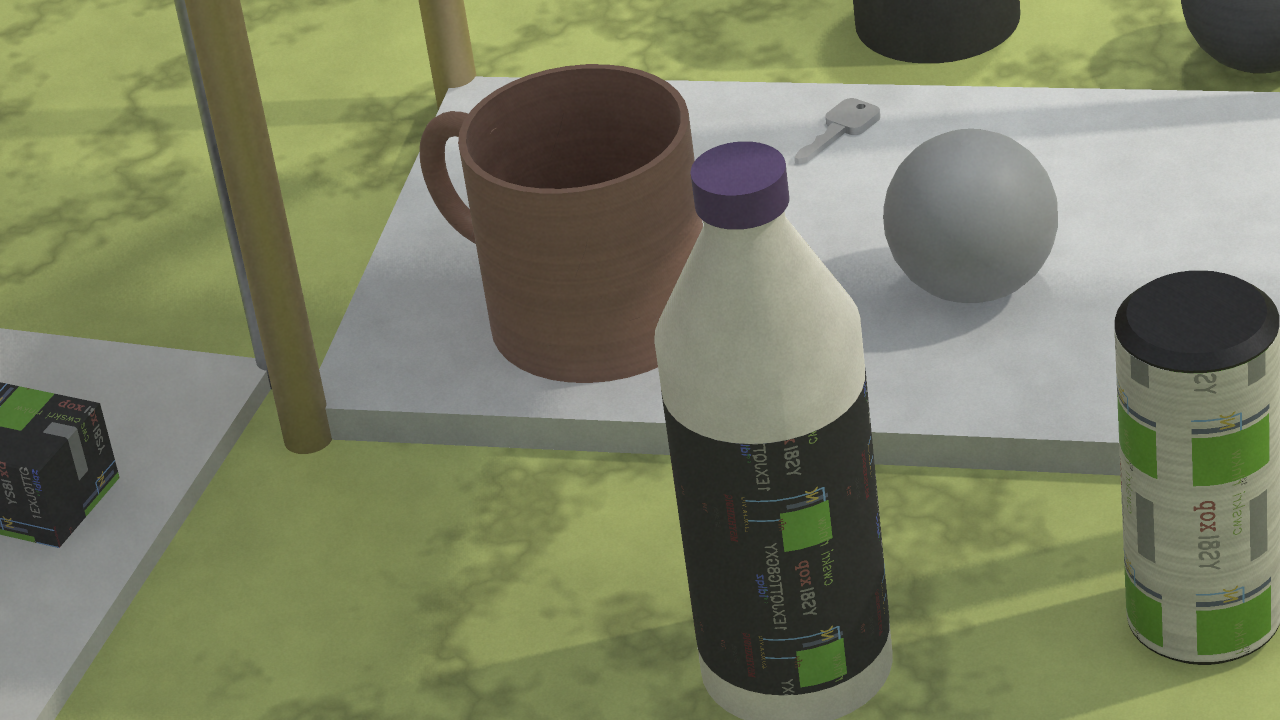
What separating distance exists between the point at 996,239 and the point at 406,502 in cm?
24.2

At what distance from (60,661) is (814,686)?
10.82 inches

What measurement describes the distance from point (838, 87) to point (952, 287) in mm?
187

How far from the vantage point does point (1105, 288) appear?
1.347 meters

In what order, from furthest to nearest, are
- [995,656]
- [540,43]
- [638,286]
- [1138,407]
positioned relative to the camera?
[540,43]
[638,286]
[995,656]
[1138,407]

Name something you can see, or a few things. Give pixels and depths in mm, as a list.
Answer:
- mug (576,245): 1298 mm
- ball (970,216): 1304 mm

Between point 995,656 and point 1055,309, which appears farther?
point 1055,309

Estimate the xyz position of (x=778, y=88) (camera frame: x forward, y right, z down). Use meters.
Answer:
(1.487, 0.059, -0.115)

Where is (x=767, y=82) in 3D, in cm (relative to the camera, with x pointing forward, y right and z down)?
(149.2, 5.4, -11.8)

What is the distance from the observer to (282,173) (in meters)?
1.507

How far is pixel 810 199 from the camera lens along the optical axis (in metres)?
1.418

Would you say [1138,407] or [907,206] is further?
[907,206]

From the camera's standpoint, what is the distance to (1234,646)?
3.890 feet

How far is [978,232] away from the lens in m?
1.305

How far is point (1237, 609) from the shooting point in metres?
1.176

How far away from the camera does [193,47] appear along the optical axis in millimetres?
1288

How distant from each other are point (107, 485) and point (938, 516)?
31.5cm

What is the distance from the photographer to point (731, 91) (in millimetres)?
1489
